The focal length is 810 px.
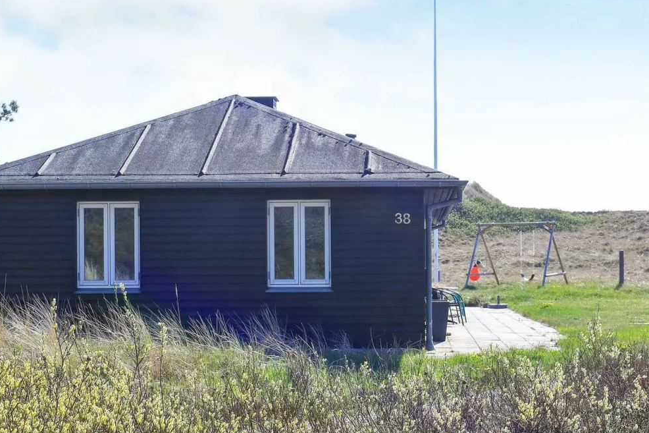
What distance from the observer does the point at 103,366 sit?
16.5 ft

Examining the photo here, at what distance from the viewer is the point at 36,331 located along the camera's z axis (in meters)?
9.21

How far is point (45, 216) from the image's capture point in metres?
12.6

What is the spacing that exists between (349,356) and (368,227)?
2.17m

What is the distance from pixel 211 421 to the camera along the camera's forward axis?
15.9 feet

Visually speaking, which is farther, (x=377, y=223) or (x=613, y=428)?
(x=377, y=223)

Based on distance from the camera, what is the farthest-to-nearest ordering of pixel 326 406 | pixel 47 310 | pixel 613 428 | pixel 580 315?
pixel 580 315 → pixel 47 310 → pixel 326 406 → pixel 613 428

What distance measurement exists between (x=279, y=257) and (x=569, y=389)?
7727mm

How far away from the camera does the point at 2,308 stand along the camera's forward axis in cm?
1203

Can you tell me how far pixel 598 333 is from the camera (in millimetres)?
6632

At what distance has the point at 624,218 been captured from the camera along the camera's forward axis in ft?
156

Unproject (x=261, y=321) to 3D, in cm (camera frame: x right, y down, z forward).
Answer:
(-93, 156, 1208)

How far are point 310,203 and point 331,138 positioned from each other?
4.75ft

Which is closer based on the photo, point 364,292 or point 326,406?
point 326,406

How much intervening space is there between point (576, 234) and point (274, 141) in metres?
35.0

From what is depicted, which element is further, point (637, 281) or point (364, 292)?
point (637, 281)

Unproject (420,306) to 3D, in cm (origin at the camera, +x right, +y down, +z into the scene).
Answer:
(142, 133, 1181)

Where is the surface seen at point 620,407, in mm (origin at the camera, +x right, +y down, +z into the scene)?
(1908, 1232, 5061)

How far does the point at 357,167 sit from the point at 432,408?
715 cm

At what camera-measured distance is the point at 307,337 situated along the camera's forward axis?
39.0 feet

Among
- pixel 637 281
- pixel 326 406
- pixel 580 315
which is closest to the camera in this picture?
pixel 326 406

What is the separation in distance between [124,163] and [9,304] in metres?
2.67

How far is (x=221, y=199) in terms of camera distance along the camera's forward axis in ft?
40.2
